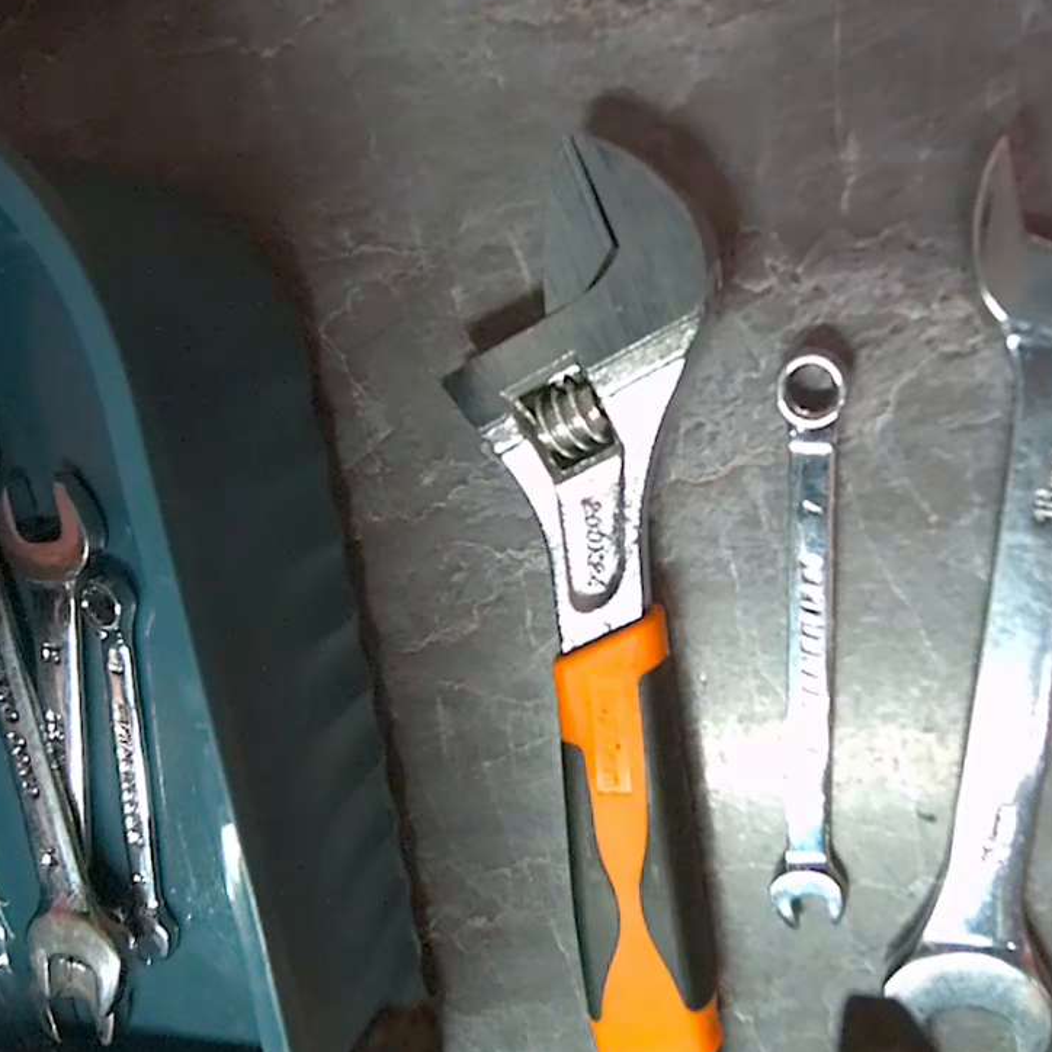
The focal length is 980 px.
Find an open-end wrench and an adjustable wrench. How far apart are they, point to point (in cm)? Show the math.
Open-end wrench: pixel (106, 592), depth ≈ 23.5 cm
Adjustable wrench: pixel (561, 398), depth ≈ 18.2 cm
Gap in the image plane ≈ 11.9 cm
Depth gap = 23.5 - 18.2 = 5.3 cm
Total distance = sqrt(gap in the image plane^2 + depth gap^2) = sqrt(11.9^2 + 5.3^2) = 13.0 cm
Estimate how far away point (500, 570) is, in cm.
20.8
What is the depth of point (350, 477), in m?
0.214
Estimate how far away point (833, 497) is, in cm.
18.4
